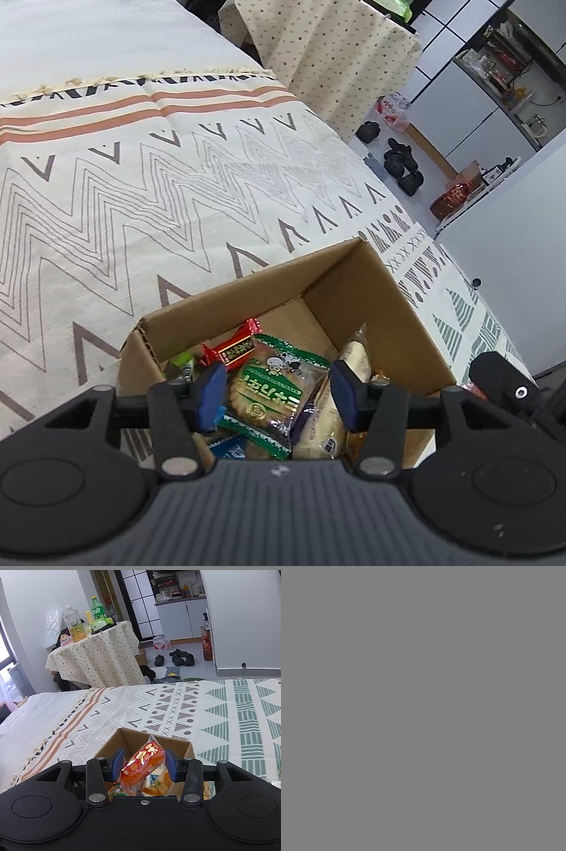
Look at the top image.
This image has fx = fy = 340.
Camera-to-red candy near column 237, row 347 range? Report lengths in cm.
The camera is separated from the red candy near column 237, row 347 by 23.5 cm.
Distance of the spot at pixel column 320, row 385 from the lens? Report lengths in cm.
Measured from the camera, the spot at pixel column 320, row 385 is 23.2 cm away.
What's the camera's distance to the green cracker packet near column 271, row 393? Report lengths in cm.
Measured from the camera, the green cracker packet near column 271, row 393 is 21.2 cm away.
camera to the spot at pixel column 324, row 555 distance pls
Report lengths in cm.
The estimated depth of the spot at pixel column 324, row 555 from the camera is 3.8 cm.
